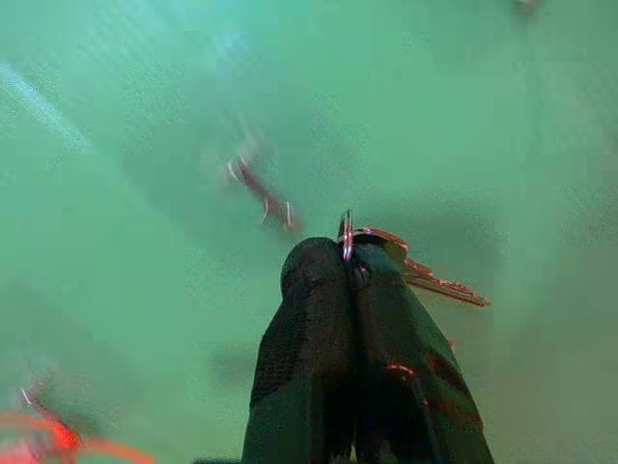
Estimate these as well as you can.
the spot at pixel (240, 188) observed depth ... 0.116 m
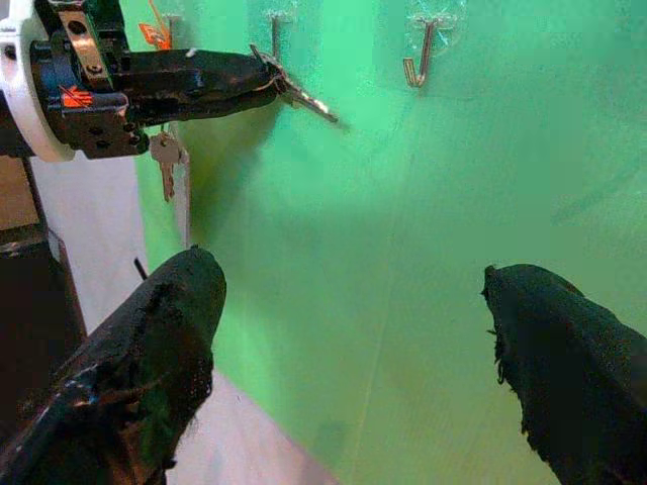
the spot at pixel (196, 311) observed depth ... 0.080 m
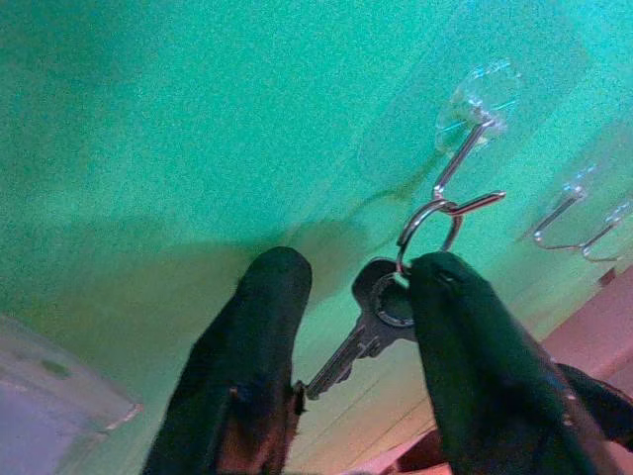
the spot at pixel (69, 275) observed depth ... 0.091 m
